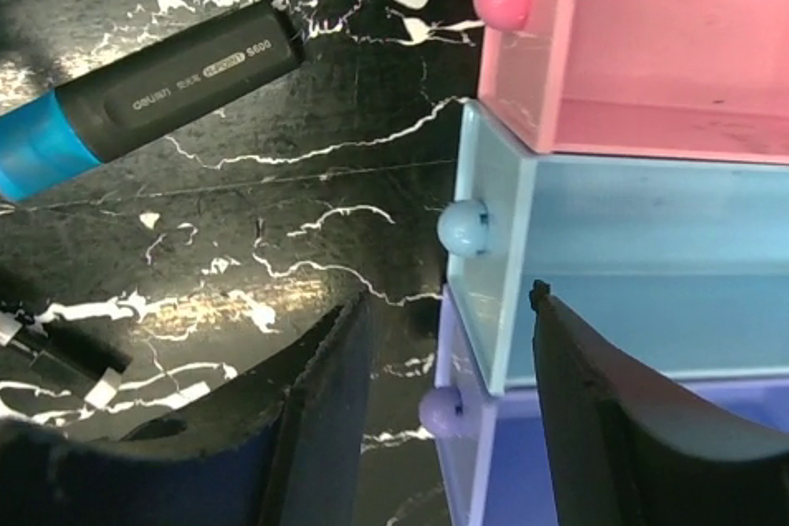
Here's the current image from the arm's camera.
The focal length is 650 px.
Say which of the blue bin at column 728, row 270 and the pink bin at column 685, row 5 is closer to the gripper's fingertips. pink bin
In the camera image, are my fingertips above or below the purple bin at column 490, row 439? above
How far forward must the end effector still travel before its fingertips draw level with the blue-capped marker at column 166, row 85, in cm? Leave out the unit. 8.5
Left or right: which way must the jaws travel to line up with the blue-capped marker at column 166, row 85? left
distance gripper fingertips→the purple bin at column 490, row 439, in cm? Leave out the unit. 7.4
